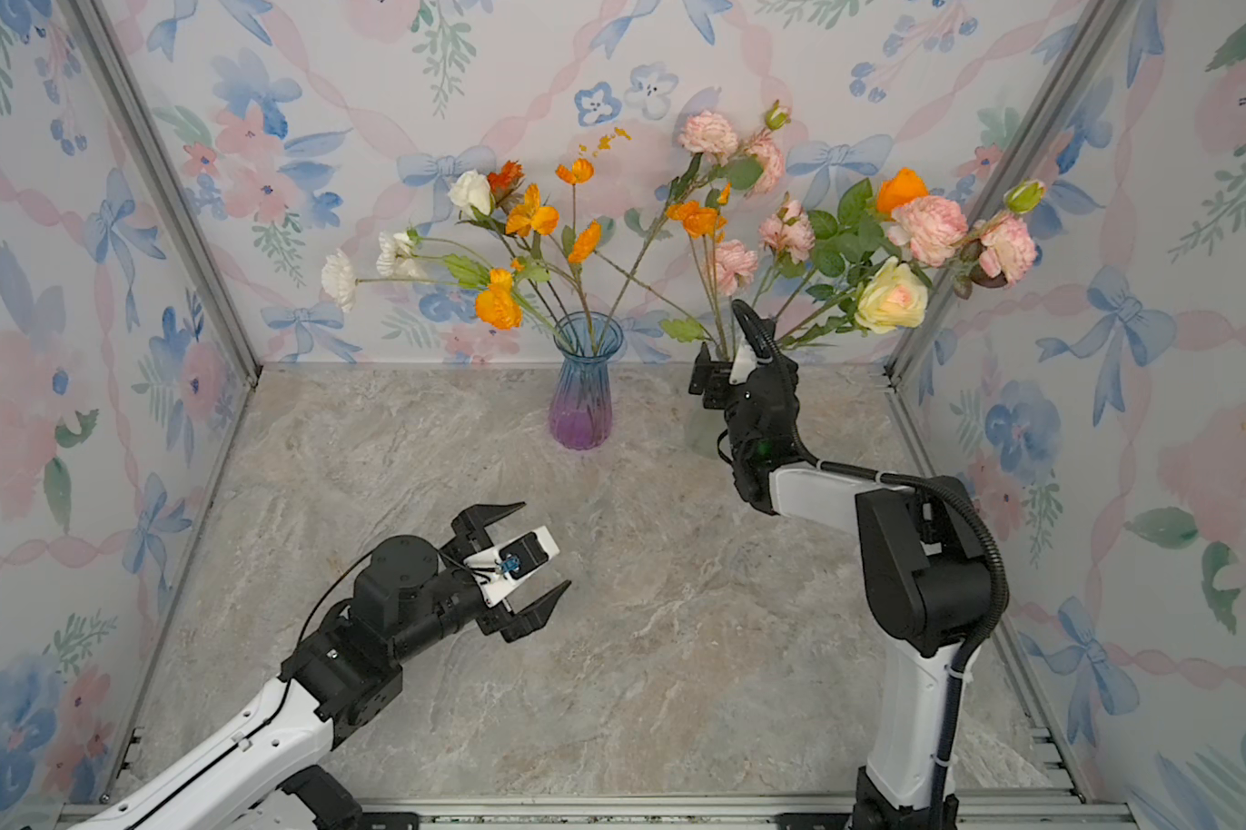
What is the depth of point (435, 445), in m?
1.125
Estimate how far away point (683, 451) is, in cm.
112.2
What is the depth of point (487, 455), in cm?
111.3
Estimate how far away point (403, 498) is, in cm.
105.9
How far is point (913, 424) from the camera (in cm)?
122.0
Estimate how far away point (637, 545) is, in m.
1.011
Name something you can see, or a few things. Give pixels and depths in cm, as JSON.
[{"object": "orange-red gerbera flower stem", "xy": [503, 186], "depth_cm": 88.6}, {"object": "blue purple glass vase", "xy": [580, 419], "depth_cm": 108.3}, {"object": "pink carnation flower spray", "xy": [760, 168], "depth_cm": 90.7}, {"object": "white rose flower stem", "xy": [471, 192], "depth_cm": 83.8}, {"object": "white lisianthus flower stem", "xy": [403, 254], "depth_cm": 81.1}]
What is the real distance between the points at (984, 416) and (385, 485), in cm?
94.1
